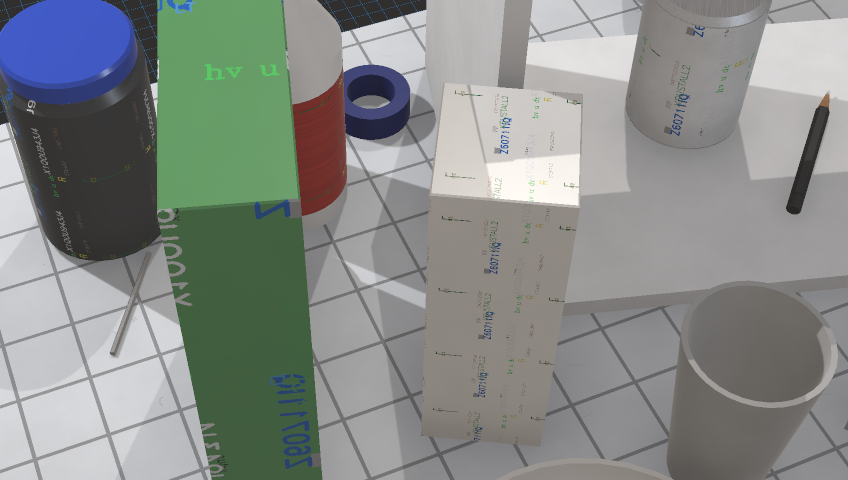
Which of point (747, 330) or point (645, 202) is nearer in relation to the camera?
point (747, 330)

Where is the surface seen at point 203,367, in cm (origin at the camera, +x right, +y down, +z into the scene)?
(-9.0, 5.2, 54.6)

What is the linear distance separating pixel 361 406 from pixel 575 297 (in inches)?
5.56

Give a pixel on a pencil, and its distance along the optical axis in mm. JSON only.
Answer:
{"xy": [808, 157], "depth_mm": 843}

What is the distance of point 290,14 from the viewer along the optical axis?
71.4cm

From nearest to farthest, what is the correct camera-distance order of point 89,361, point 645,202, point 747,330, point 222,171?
point 222,171, point 747,330, point 89,361, point 645,202

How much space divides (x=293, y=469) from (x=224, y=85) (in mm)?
197

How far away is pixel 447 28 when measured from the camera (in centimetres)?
79.0

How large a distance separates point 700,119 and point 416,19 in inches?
9.03

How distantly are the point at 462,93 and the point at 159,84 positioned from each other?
16.1cm

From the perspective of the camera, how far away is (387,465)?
0.720 meters

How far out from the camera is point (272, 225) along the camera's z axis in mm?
484

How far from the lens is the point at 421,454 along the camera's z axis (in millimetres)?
725

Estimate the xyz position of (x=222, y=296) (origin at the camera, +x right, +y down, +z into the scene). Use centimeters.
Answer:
(-7.7, 2.2, 51.2)

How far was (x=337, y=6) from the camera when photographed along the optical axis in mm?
2303

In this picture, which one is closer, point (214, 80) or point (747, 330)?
point (214, 80)

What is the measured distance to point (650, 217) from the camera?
0.820m

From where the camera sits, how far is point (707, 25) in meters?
0.774

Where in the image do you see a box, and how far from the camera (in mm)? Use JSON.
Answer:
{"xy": [498, 259], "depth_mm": 608}
